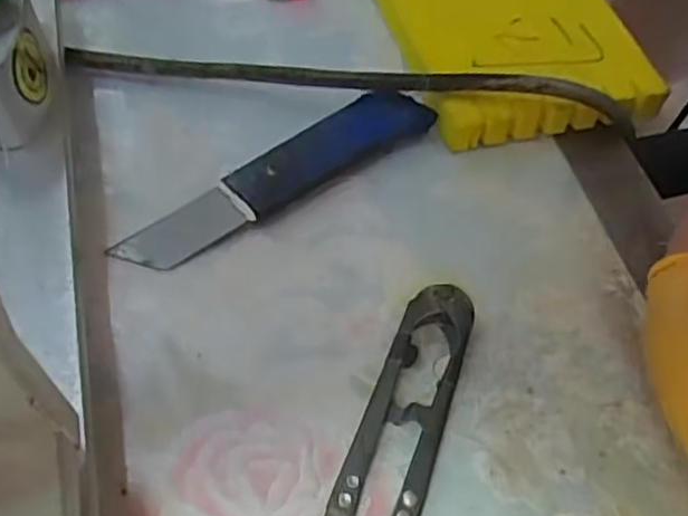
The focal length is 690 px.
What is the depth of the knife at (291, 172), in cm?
21.9
